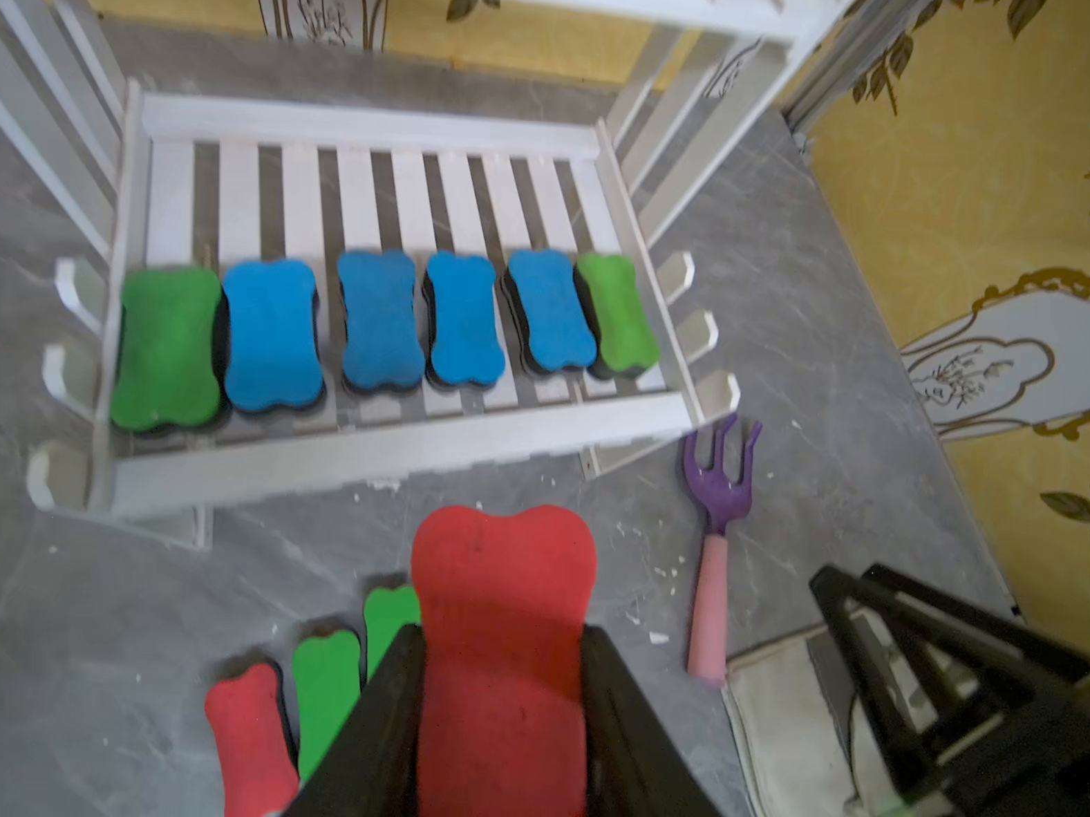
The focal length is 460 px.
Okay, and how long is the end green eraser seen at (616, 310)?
69 mm
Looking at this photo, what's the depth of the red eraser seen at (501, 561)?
93 mm
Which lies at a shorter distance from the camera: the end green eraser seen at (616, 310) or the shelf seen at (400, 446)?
The shelf
